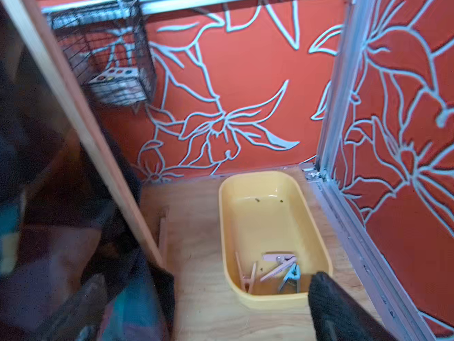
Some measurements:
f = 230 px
(1) distance left right from fingers to the yellow tub at <266, 218>, in cm?
Solution: 11.8 right
(2) how far forward must the claw go to be level with the yellow tub at <266, 218>
I need it in cm.
Solution: 32.4
